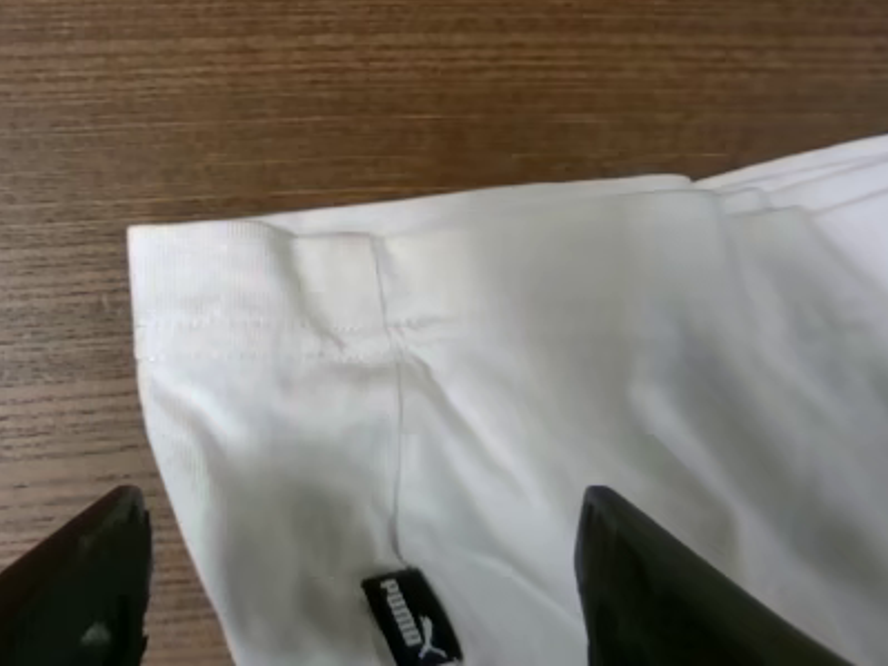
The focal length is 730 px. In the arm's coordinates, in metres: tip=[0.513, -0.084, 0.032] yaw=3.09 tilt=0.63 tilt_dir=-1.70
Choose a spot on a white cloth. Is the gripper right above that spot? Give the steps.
White cloth: at (766, 344)
Going straight down, the gripper lands at: (351, 482)
Gap right in the picture ≈ 0.086 m
Gap up in the picture ≈ 0.027 m
Picture right, in the arm's axes = (cos(yaw), sin(yaw)) = (cos(3.09), sin(3.09)) = (-0.999, 0.052)
Picture up, in the arm's axes = (-sin(yaw), cos(yaw)) = (-0.052, -0.999)
Move = gap right · picture right + gap up · picture up = 0.086 · (-0.999, 0.052) + 0.027 · (-0.052, -0.999) = (-0.087, -0.023) m
New position = tip + move = (0.513, -0.084) + (-0.087, -0.023) = (0.426, -0.107) m
Length of the move = √((-0.087)² + (-0.023)²) = 0.090 m
Lined up (within 0.02 m)? 0.090 ≥ 0.02, so no
